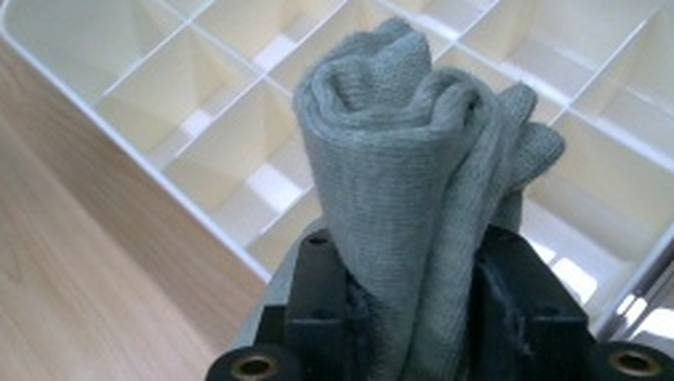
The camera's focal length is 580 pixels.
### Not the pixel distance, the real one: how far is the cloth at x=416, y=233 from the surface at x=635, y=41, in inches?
The distance of the cloth at x=416, y=233 from the surface at x=635, y=41 is about 8.5 inches.

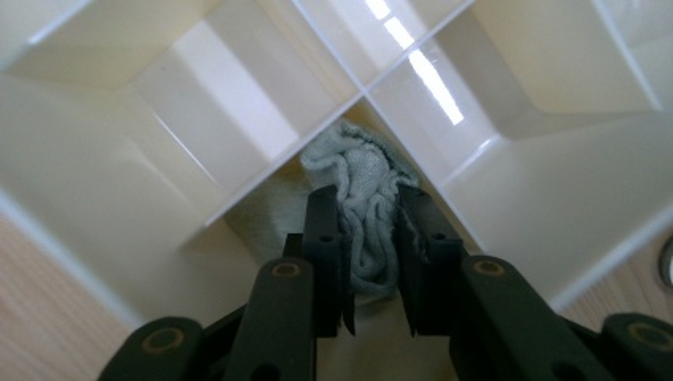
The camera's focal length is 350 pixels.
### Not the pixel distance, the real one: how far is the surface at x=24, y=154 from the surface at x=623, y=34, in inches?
The distance of the surface at x=24, y=154 from the surface at x=623, y=34 is about 7.9 inches.

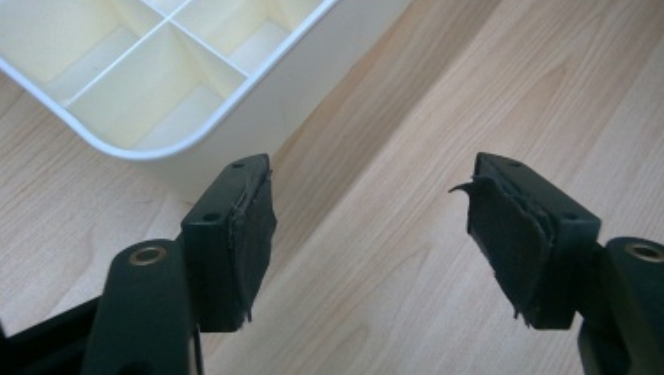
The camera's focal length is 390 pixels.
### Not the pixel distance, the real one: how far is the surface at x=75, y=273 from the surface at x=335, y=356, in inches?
The distance of the surface at x=75, y=273 from the surface at x=335, y=356 is about 5.1 inches.

